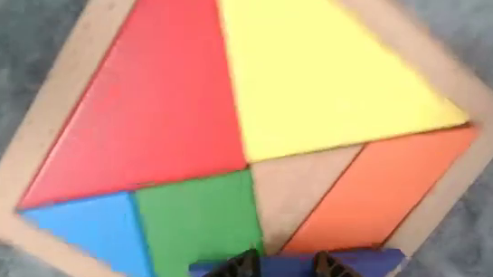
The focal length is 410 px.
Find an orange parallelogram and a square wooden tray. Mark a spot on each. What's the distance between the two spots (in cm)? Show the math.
Orange parallelogram: at (375, 195), depth: about 12.8 cm
Square wooden tray: at (63, 90), depth: about 11.5 cm
Gap in the image plane: about 9.5 cm
Depth gap = 12.8 - 11.5 = 1.3 cm
Straight-line distance = sqrt(gap in the image plane^2 + depth gap^2) = sqrt(9.5^2 + 1.3^2) = 9.6 cm
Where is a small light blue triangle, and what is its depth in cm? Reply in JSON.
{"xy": [90, 231], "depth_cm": 12.4}
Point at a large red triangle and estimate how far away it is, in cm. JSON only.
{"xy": [150, 109], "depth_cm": 11.5}
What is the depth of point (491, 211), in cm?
14.1
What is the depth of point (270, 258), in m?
0.130
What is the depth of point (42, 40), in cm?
11.4
